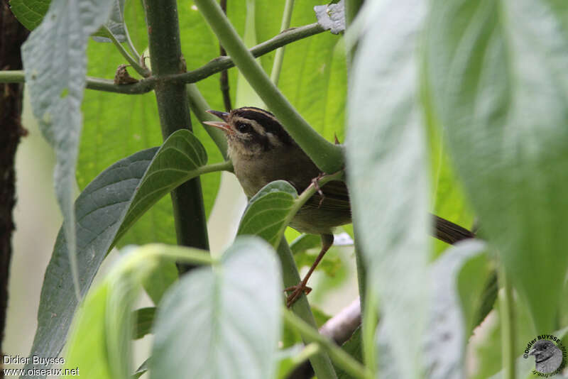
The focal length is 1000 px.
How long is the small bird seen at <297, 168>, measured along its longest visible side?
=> The overall length of the small bird seen at <297, 168> works out to 0.120 metres.
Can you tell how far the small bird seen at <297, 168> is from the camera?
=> From the lens, the small bird seen at <297, 168> is about 0.430 metres away.
